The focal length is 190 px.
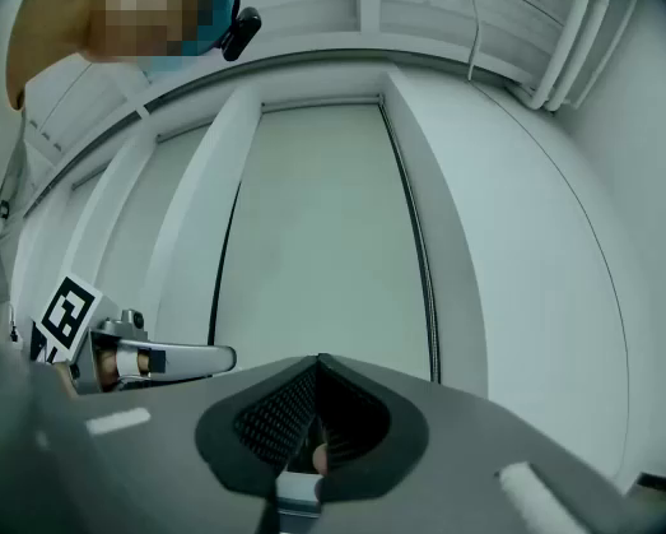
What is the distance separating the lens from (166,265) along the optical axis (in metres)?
0.413

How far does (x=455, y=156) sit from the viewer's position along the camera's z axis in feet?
1.674

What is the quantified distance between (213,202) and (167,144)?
3.790ft

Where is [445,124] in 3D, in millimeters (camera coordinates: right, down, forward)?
(428, -534, 576)

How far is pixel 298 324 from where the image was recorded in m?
0.568

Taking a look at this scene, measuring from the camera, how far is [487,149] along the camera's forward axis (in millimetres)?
528

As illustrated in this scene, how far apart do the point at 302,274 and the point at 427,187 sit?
1.680 ft

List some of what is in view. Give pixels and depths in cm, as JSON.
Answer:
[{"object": "blind", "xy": [322, 238], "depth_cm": 66.4}]

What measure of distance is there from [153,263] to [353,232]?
2.075 feet

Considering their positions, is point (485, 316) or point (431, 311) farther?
point (431, 311)

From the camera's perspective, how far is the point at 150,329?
34.9cm

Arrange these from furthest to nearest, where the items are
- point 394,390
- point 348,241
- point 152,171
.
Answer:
point 152,171
point 348,241
point 394,390

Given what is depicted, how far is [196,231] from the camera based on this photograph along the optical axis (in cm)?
53.0

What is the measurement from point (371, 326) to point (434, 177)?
19.64 inches

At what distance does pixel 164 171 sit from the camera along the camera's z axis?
0.913 metres

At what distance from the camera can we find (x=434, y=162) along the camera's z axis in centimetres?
51.6

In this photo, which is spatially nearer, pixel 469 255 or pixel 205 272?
pixel 469 255

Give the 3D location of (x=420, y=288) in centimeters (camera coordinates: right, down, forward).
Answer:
(28.5, 7.0, 59.8)
